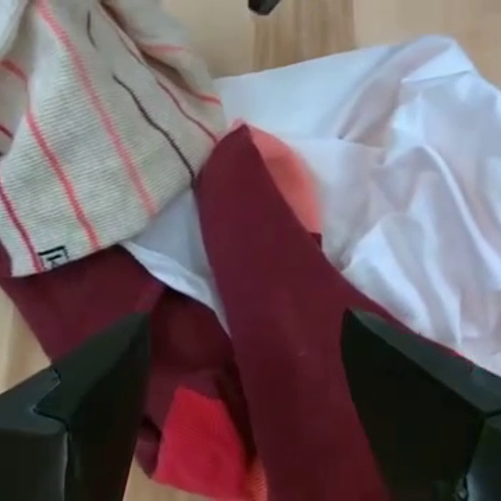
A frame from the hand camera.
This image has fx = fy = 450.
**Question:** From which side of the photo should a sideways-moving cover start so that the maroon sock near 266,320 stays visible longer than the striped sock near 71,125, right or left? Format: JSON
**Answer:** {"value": "left"}

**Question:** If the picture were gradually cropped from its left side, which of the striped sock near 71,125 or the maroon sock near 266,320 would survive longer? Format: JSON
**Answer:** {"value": "the maroon sock"}

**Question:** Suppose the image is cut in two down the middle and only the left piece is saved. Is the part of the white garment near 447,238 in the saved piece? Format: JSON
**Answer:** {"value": "no"}

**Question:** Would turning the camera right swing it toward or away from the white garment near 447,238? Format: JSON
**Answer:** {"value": "toward"}

